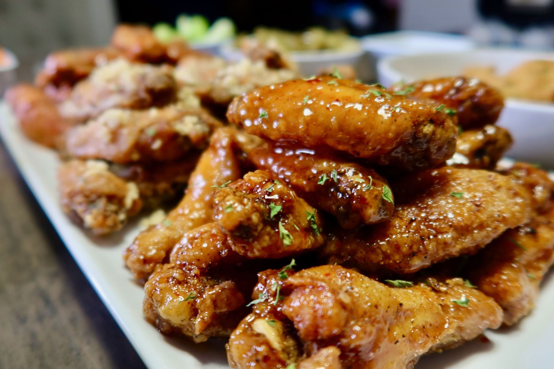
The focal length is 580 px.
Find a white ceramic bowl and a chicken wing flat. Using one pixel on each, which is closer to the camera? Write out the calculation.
White ceramic bowl: at (308, 58), depth ~ 49.4 cm
Chicken wing flat: at (348, 121), depth ~ 23.2 cm
Depths: 23.2 < 49.4
Closer: chicken wing flat
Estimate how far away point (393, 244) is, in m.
0.230
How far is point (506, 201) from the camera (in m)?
0.243
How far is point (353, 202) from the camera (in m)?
0.225
